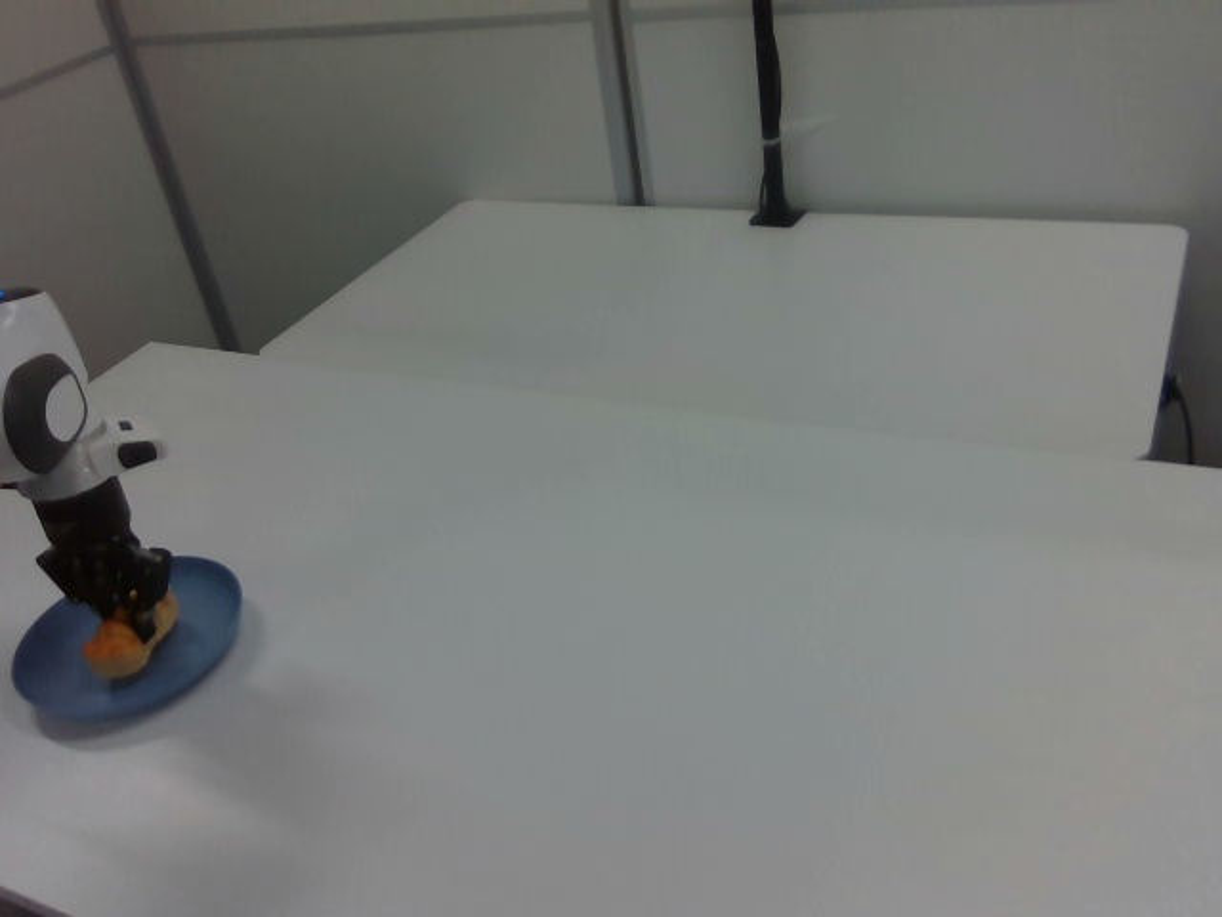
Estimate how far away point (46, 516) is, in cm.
103.2
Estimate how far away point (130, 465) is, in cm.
104.1
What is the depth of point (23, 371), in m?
0.907
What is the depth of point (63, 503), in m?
1.032
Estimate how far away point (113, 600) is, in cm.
113.3
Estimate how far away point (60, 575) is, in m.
1.106
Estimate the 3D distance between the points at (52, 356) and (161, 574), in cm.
23.8
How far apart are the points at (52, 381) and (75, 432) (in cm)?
4.7
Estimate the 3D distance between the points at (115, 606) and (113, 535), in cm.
11.2
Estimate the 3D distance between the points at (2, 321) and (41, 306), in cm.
3.7
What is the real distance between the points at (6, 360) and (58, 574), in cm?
27.6
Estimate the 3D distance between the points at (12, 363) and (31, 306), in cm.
6.6
